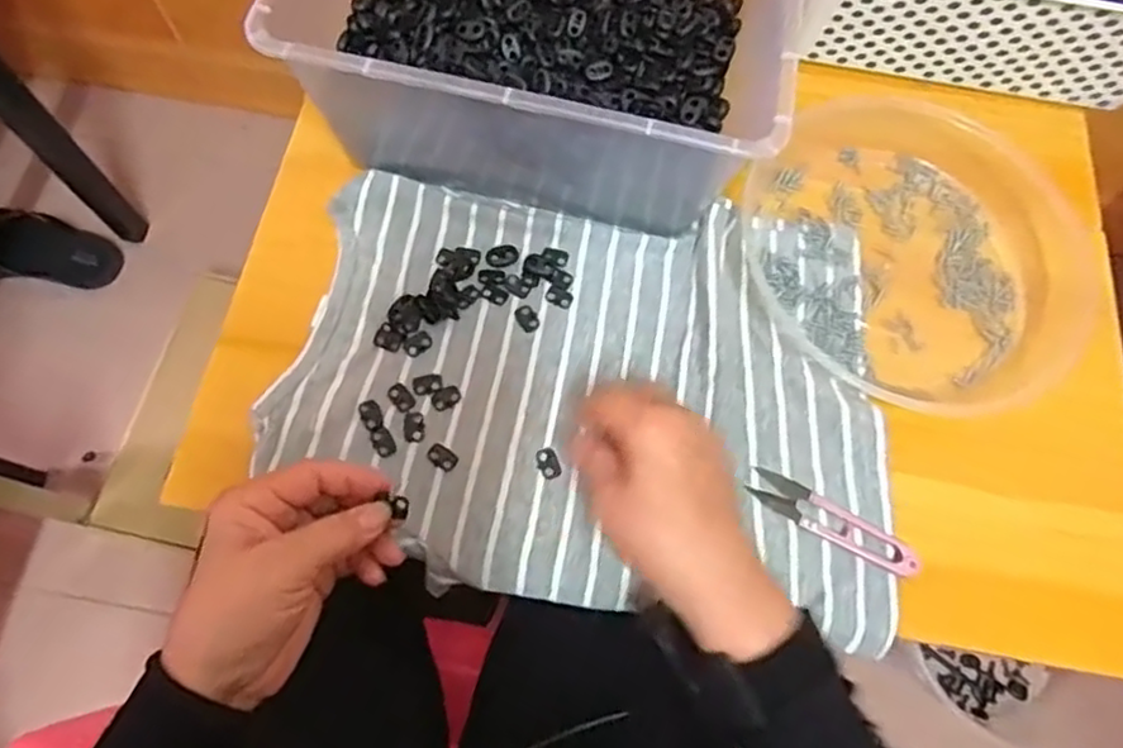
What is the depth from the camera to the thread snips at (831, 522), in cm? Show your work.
Edges: (749, 477), (918, 571)
Physical span across the line of sight ≈ 11.5 cm
Apparent span = √((918 - 749)² + (571 - 477)²) = 193 px
Focal length ≈ 760 px
Depth = focal length · physical span / apparent span = 760 · 11.5 / 193 = 45.3 cm
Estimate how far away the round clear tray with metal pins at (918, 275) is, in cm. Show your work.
Edges: (743, 255), (1093, 255)
Physical span across the line of sight ≈ 24.0 cm
Apparent span = 1093 - 743 = 350 px
Depth = focal length · physical span / apparent span = 760 · 24.0 / 350 = 52.1 cm
